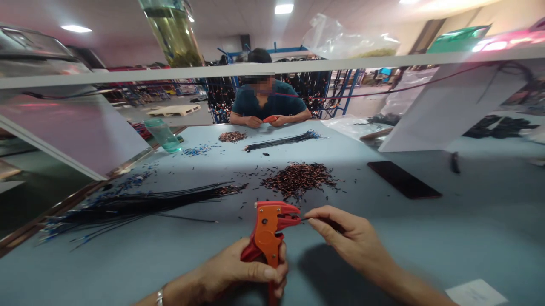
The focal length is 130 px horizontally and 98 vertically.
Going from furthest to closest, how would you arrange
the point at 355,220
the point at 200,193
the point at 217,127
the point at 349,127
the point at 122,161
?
the point at 217,127, the point at 349,127, the point at 122,161, the point at 200,193, the point at 355,220

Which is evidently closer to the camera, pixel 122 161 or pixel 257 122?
pixel 122 161

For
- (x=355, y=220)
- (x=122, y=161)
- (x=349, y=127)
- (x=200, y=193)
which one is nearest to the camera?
(x=355, y=220)

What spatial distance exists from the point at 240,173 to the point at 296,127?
0.517 m

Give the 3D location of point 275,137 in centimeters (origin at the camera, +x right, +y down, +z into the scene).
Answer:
(4.7, -11.4, 67.8)

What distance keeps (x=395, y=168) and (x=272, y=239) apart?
0.469 m

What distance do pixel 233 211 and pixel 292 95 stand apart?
33.95 inches

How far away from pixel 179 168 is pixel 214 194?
22.9 cm

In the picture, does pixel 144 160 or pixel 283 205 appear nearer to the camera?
pixel 283 205

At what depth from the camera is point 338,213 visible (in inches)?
7.54

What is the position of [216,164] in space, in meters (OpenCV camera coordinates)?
(-0.184, 0.050, 0.498)

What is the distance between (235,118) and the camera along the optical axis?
32.69 inches

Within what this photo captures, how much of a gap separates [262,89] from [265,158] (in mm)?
560

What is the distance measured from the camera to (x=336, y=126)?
2.483 feet

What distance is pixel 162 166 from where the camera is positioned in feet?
1.658

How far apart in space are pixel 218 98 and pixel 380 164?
204.8 cm

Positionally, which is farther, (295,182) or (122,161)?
(122,161)

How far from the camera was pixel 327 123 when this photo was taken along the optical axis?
2.591 feet

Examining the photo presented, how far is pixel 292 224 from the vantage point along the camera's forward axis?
0.203 metres

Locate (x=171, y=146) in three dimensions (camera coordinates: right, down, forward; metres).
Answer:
(-0.415, -0.043, 0.590)

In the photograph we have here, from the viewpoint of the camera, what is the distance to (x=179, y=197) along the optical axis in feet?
1.159

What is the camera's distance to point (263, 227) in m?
0.196

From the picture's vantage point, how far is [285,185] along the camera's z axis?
38.2 centimetres
